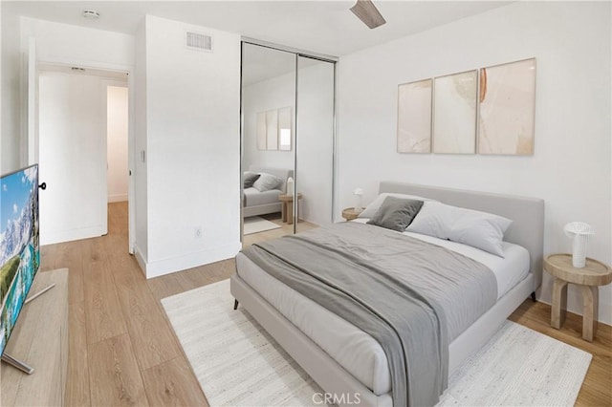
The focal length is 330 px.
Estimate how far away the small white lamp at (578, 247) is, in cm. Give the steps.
Opposite edges: (572, 221), (584, 267)
Actual size ≈ 33.3 cm
Size in pixels = √((584 − 572)² + (267 − 221)²) = 48 px
Depth = focal length × actual size / size in pixels = 330 × 33.3 / 48 = 228.9 cm
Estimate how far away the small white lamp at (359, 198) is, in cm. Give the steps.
Opposite edges: (359, 187), (359, 212)
Actual size ≈ 31.9 cm
Size in pixels = 212 − 187 = 25 px
Depth = focal length × actual size / size in pixels = 330 × 31.9 / 25 = 421.1 cm
